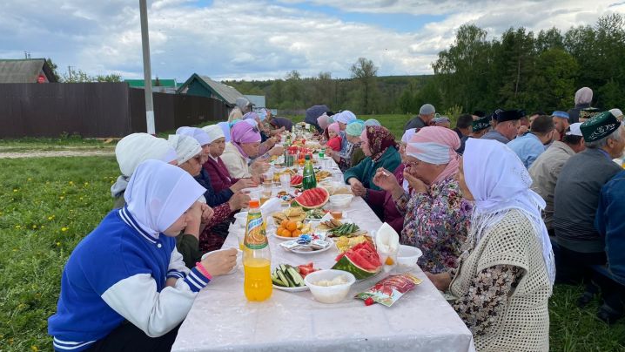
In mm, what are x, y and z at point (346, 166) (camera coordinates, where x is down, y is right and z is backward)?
(-159, 583, -7293)

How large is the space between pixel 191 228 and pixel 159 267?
583 mm

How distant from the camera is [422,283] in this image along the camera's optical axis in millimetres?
1930

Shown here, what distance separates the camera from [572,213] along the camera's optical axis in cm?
361

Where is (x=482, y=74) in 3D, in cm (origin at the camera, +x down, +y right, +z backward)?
(-1135, 1905, -4695)

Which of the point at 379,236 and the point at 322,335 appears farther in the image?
the point at 379,236

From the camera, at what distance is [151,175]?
1897 mm

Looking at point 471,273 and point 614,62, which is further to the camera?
point 614,62

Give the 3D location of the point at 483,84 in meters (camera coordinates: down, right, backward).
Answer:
(-10.45, 19.46, -47.70)

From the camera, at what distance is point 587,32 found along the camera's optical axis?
1831 inches

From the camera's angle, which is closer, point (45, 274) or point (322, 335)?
point (322, 335)

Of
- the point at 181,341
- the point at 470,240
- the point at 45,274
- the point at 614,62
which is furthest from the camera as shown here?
the point at 614,62

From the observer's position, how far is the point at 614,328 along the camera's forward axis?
124 inches

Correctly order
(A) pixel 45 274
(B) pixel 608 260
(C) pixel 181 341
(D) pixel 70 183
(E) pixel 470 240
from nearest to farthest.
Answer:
1. (C) pixel 181 341
2. (E) pixel 470 240
3. (B) pixel 608 260
4. (A) pixel 45 274
5. (D) pixel 70 183

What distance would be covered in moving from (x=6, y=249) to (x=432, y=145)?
188 inches

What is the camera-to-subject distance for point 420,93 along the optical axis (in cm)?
5882

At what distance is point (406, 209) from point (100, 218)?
14.8 ft

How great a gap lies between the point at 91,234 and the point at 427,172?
6.85ft

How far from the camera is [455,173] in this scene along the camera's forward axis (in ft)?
9.12

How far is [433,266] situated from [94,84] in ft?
55.7

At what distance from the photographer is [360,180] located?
16.0ft

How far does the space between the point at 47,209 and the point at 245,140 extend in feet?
10.8

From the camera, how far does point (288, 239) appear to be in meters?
2.61
